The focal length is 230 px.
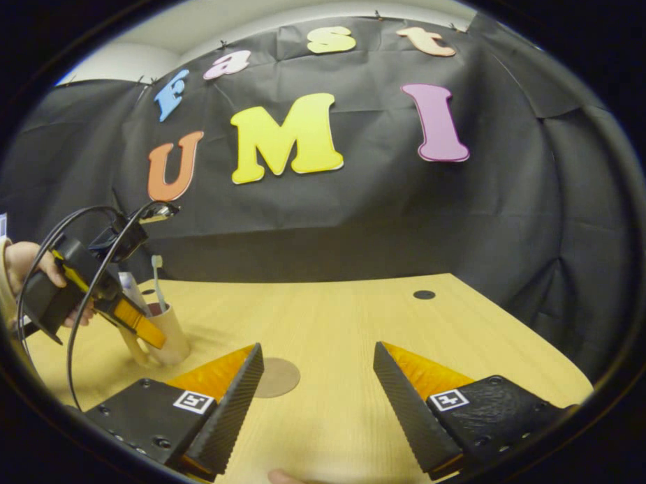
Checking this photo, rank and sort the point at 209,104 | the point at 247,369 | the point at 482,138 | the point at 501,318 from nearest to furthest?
the point at 247,369 → the point at 501,318 → the point at 482,138 → the point at 209,104

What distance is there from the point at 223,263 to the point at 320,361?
53.5 cm

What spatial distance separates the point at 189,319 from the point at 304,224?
0.430 m

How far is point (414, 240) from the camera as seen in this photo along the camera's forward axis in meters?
0.601

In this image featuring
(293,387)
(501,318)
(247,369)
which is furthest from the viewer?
(501,318)

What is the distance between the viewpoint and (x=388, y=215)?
1.958 ft

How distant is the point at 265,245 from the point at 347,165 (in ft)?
1.190

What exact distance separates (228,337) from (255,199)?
464 mm

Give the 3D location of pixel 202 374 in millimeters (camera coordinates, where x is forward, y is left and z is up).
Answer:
(88, 66, -82)

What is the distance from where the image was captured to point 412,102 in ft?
1.645

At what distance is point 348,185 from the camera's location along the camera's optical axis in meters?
0.603

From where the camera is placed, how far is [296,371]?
0.901ft

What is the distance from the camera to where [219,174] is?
675 mm

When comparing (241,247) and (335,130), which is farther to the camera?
(241,247)

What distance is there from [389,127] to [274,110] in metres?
0.383

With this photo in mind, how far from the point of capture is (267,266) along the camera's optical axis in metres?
0.684

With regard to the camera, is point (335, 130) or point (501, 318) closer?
point (501, 318)

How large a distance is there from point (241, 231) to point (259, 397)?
559mm

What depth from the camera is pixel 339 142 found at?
591 millimetres

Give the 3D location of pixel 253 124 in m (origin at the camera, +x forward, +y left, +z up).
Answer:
(0.637, 0.232, 0.457)

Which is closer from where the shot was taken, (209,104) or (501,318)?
(501,318)

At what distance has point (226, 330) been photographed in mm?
399

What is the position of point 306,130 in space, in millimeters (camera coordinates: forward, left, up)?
(606, 48, 390)
